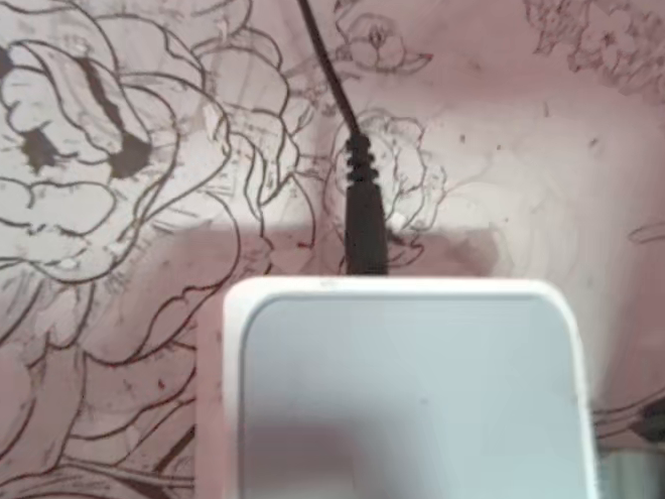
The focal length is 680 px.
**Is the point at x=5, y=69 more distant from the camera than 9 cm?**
yes

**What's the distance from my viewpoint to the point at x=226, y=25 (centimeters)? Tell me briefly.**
The range from the camera to the point at x=226, y=25 is 13.7 cm.

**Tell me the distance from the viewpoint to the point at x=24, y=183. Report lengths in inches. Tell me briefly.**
Measured from the camera, the point at x=24, y=183 is 4.7 in away.

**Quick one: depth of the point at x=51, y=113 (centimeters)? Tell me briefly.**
The depth of the point at x=51, y=113 is 12.3 cm.

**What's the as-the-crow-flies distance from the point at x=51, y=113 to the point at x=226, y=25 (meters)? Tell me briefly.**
The real-world distance between the point at x=51, y=113 and the point at x=226, y=25 is approximately 0.038 m.

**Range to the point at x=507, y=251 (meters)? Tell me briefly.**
The z-distance from the camera to the point at x=507, y=251 is 0.155 m.

